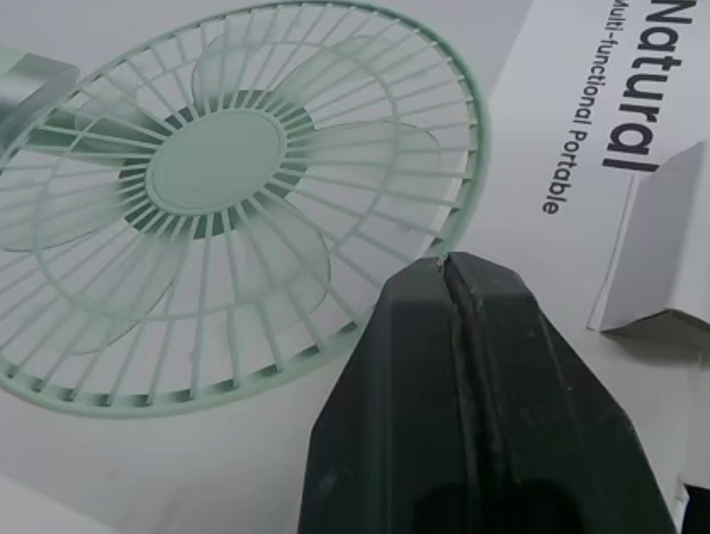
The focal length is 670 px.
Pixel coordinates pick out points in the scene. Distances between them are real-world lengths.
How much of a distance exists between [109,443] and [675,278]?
0.086 meters

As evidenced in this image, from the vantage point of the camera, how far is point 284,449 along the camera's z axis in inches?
3.79

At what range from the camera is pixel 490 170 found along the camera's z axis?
0.118 metres

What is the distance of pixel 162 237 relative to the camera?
5.10 inches

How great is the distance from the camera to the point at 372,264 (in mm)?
112

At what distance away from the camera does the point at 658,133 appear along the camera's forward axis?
0.371 feet

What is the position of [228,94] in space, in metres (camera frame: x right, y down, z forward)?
(-0.028, -0.039, 0.152)

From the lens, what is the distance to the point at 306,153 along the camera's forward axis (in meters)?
0.133

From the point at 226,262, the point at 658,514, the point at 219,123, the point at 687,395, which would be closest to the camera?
the point at 658,514

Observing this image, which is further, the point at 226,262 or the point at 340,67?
the point at 340,67

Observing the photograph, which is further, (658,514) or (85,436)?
(85,436)

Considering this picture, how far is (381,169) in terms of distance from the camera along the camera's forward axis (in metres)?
0.125

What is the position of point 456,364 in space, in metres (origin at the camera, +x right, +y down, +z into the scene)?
(0.012, 0.011, 0.075)

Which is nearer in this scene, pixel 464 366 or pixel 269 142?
pixel 464 366

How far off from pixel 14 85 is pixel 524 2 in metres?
0.130

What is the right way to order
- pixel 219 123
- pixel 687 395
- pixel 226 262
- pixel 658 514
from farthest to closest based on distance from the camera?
pixel 219 123 → pixel 226 262 → pixel 687 395 → pixel 658 514

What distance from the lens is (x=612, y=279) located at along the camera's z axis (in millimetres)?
100

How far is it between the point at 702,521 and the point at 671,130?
6.6 centimetres

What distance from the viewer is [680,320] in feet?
0.288

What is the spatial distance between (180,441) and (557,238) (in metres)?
0.066

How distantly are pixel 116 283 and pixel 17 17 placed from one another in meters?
0.121

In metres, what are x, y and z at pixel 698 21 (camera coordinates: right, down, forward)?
(0.069, -0.049, 0.126)

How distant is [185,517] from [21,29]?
160 mm
